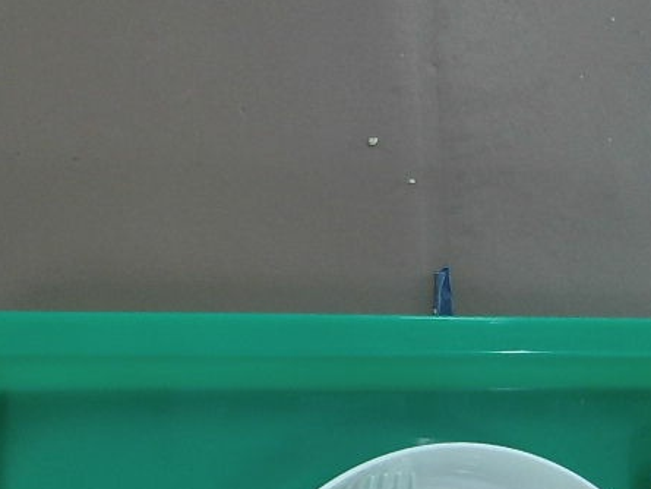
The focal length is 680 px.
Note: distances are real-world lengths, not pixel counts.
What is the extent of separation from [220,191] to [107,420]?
9.7 cm

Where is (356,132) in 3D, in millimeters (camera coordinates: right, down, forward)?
(12, -46, 286)

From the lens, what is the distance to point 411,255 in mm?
279

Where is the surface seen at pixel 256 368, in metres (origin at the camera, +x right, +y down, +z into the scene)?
(-0.024, 0.044, 0.237)

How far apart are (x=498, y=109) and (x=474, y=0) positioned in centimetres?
5.1

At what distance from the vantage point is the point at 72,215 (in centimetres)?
25.1

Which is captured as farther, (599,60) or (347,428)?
(599,60)

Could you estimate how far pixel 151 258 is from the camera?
255 millimetres

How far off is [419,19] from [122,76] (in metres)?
0.130

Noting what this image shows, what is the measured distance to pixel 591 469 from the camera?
0.898 feet

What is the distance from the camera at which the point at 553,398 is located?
277mm

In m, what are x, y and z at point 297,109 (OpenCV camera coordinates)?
(-0.012, -0.055, 0.282)

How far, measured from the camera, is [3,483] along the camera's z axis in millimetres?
222

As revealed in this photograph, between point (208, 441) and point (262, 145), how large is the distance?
0.385 ft

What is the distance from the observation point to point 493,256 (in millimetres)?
287

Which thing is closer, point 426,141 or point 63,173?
point 63,173

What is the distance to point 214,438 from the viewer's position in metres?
0.243

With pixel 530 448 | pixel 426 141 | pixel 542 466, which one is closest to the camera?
pixel 542 466

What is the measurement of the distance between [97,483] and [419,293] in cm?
14.2

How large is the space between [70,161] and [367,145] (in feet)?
0.390

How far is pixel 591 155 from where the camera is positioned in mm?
309

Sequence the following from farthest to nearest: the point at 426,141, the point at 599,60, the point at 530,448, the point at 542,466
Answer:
the point at 599,60
the point at 426,141
the point at 530,448
the point at 542,466

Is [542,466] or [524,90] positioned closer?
[542,466]
